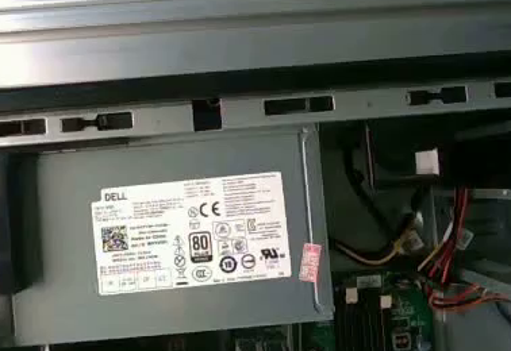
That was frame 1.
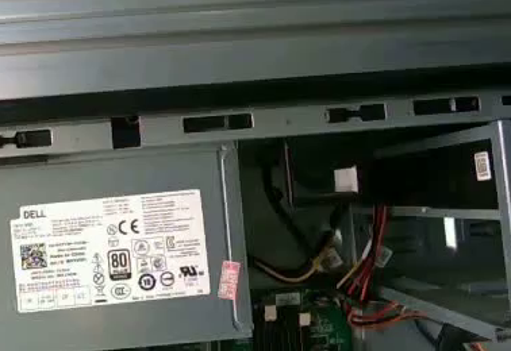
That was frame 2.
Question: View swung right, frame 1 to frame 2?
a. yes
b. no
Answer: a. yes

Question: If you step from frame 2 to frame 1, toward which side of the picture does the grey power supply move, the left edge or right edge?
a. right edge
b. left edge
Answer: a. right edge

